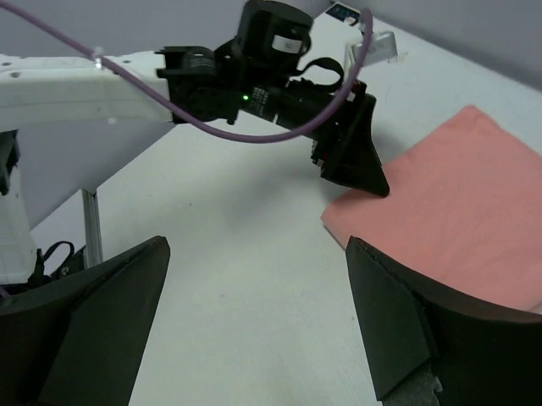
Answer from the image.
(1) How far back from the lens is point <347, 301> in cm? Roughly is fine.
Solution: 39 centimetres.
(2) depth from camera for the pink shirt @ <457, 211>
I need it in cm. Roughly is fine.
Solution: 35 centimetres.
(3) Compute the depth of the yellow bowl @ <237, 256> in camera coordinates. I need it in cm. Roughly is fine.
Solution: Not visible.
(4) Range to point <188, 178> in cm? Roughly is fine.
Solution: 64 centimetres.
